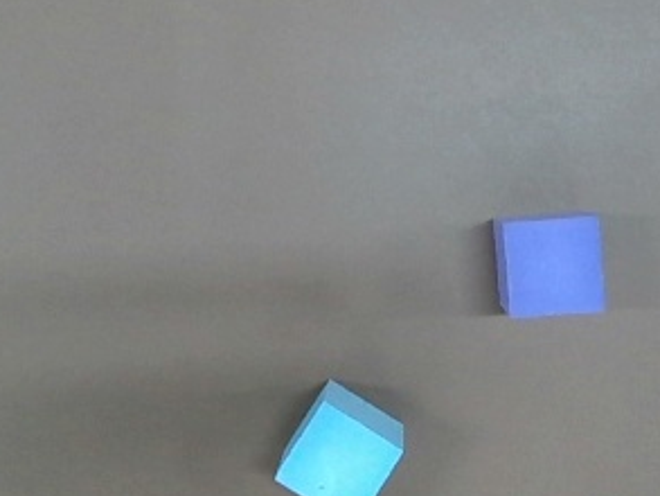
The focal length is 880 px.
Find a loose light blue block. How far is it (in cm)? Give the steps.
Location: (339, 452)
Endpoints: (297, 426), (387, 483)
Apparent span = sqrt((387 - 297)**2 + (483 - 426)**2) = 107 px
True span ~ 6.6 cm
Distance = focal length * true span / apparent span = 880 * 6.6 / 107 = 54.3 cm
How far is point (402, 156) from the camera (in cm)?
59.5
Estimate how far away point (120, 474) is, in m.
0.604
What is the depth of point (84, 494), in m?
0.605
